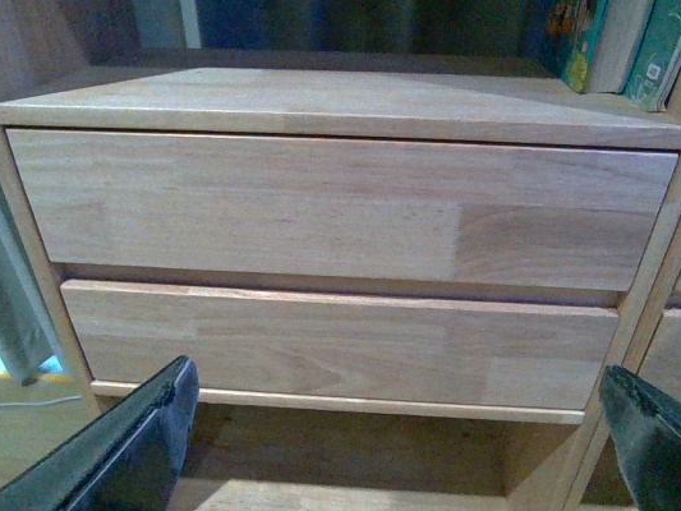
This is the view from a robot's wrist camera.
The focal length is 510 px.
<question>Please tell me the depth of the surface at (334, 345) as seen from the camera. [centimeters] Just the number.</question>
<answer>52</answer>
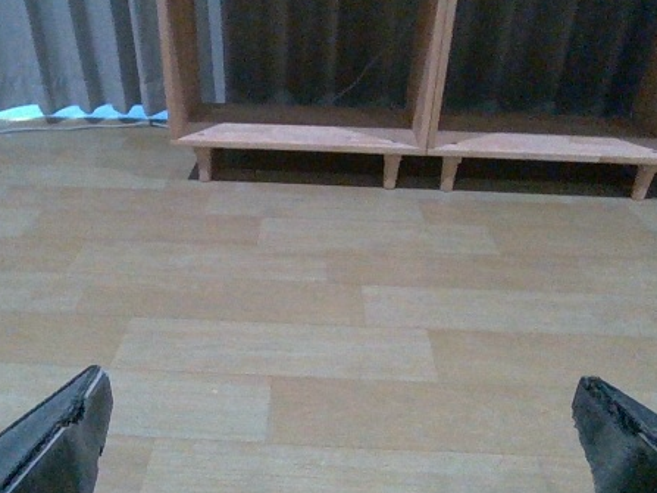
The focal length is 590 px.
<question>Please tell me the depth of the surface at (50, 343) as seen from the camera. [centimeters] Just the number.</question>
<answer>87</answer>
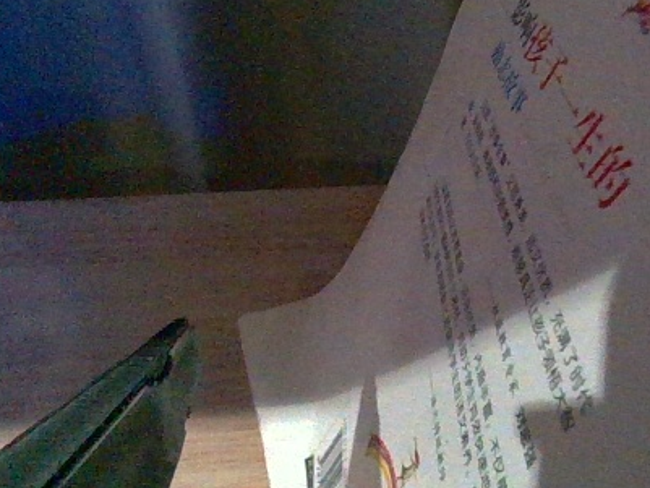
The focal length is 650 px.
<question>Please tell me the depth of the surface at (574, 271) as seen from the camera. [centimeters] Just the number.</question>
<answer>9</answer>
